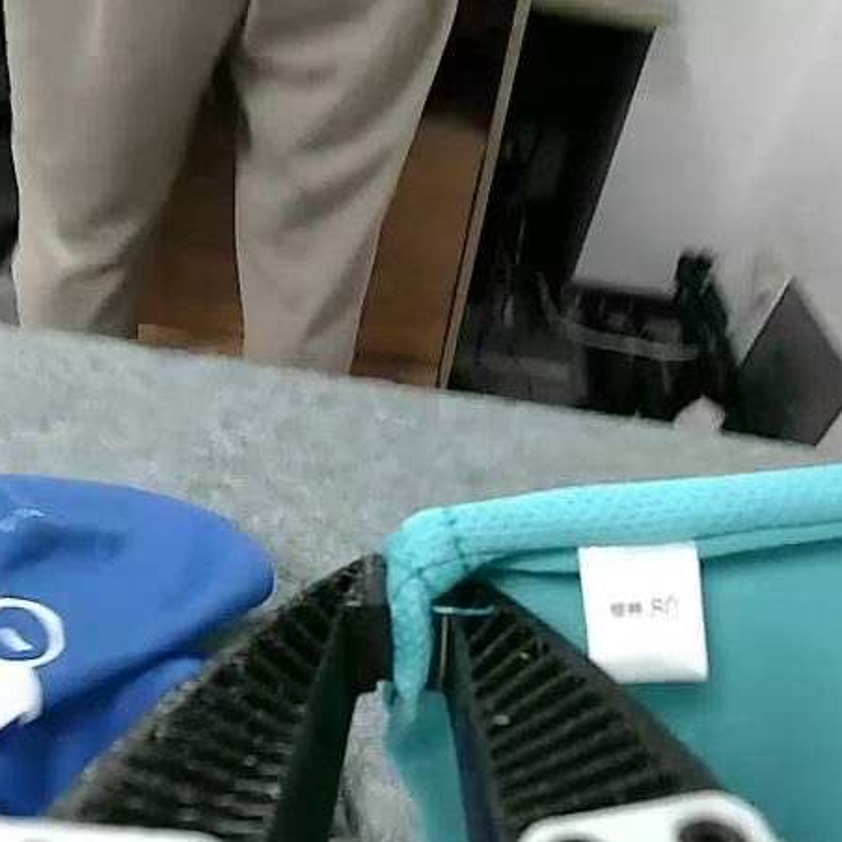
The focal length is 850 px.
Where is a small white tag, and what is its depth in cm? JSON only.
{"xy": [643, 608], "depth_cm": 12.9}
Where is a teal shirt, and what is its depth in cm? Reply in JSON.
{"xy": [792, 703], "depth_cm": 14.3}
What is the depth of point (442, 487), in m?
0.43
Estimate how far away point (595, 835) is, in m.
0.07
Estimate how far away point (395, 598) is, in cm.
11.8
